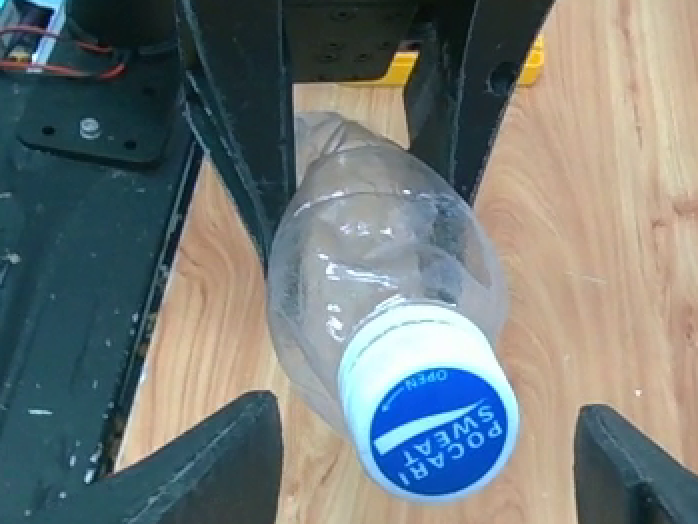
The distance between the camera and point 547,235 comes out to 469 millimetres.
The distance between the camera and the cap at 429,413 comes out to 146 millimetres.
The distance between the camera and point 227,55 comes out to 197 millimetres.
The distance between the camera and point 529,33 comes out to 205 millimetres.
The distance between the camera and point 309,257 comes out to 197 millimetres.
